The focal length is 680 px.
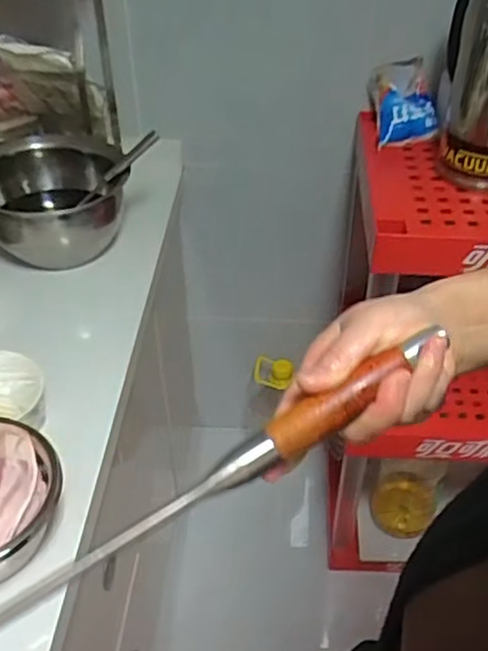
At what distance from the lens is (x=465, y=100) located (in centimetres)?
119.8

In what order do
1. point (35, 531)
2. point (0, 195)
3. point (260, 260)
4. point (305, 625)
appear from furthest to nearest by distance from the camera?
1. point (260, 260)
2. point (305, 625)
3. point (0, 195)
4. point (35, 531)

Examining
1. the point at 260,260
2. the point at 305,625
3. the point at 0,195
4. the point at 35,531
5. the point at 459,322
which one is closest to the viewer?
the point at 459,322

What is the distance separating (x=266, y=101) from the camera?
1.333 m

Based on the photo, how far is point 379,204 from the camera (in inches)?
43.70

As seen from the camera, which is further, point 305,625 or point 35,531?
point 305,625

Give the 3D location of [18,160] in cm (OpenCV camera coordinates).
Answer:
(-36.6, -26.4, 120.0)

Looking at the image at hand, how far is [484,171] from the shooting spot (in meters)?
1.153

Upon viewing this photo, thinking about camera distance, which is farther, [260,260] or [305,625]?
[260,260]

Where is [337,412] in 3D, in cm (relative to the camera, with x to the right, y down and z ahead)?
(5.2, 4.9, 37.6)

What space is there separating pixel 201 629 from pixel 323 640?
312 mm

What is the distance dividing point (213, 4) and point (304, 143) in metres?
0.358

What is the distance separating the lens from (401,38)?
1297 millimetres

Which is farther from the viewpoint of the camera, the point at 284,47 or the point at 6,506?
the point at 284,47

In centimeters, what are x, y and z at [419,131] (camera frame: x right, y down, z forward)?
(32.0, -34.7, 128.4)

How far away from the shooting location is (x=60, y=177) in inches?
49.41

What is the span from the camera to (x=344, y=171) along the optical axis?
1.571 meters

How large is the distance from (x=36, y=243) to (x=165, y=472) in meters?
0.978

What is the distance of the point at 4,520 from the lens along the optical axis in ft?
2.341

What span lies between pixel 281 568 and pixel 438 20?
113.9cm

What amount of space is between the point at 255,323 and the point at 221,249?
238 millimetres

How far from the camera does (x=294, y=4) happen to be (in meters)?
1.136

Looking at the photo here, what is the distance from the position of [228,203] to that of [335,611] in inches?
38.24
